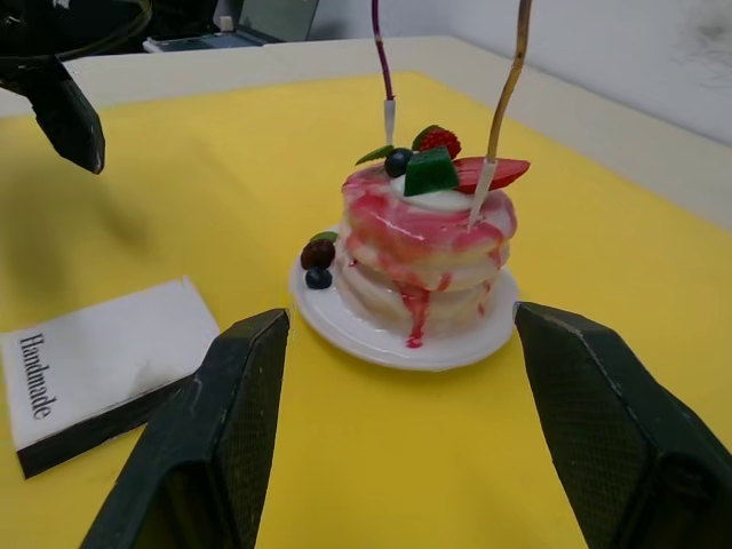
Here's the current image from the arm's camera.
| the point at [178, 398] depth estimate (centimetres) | 7 |
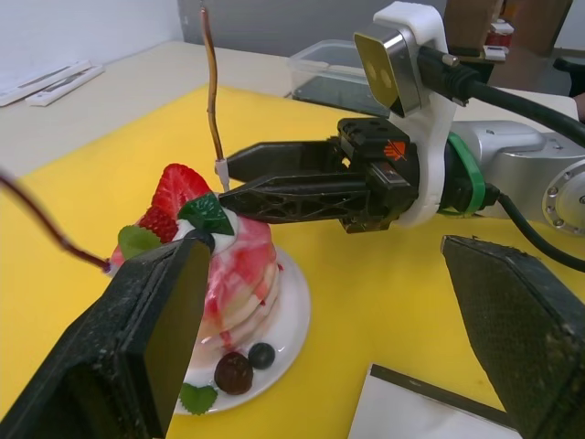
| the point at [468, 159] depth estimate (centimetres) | 20 |
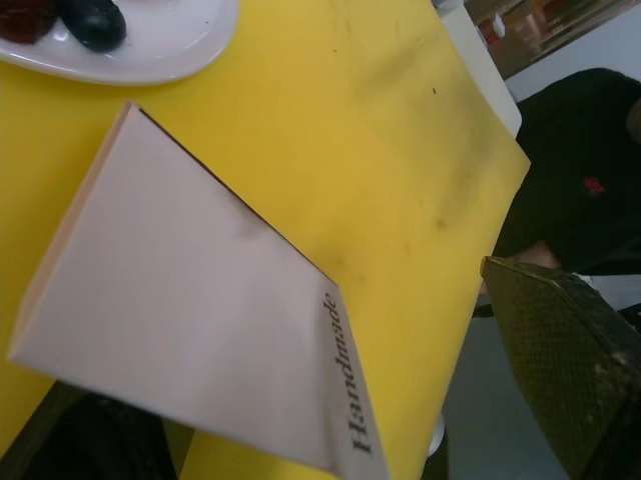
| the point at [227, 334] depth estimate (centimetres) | 7 |
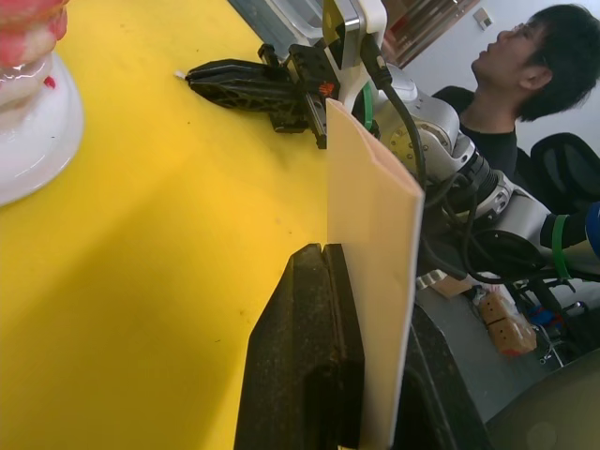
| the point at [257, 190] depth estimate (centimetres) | 23 |
